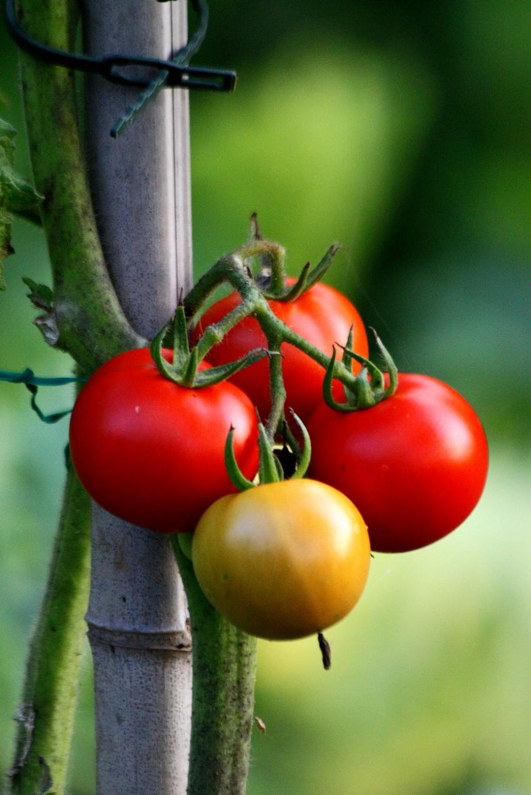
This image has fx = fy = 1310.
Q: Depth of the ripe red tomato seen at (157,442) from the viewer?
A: 42.1 cm
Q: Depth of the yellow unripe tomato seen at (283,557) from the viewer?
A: 39.0 cm
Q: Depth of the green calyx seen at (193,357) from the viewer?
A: 42.2 cm
